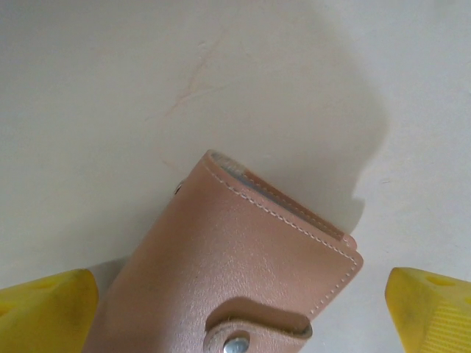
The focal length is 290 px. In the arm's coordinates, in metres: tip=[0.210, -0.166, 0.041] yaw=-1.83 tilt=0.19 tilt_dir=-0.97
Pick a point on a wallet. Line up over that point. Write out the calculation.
Wallet: at (232, 273)
Where the gripper would land: (240, 280)
Error right in the picture ~ -0.003 m
Error up in the picture ~ 0.002 m
Picture right, in the arm's axes = (cos(yaw), sin(yaw)) = (cos(-1.83), sin(-1.83)) = (-0.256, -0.967)
Picture up, in the arm's axes = (-sin(yaw), cos(yaw)) = (0.967, -0.256)
Move = error right * picture right + error up * picture up = -0.003 * (-0.256, -0.967) + 0.002 * (0.967, -0.256) = (0.003, 0.002) m
New position = tip + move = (0.210, -0.166) + (0.003, 0.002) = (0.213, -0.164) m
Distance to move = sqrt(0.003**2 + 0.002**2) = 0.004 m
Lined up to begin with (within 0.02 m)? 0.004 < 0.02, so yes
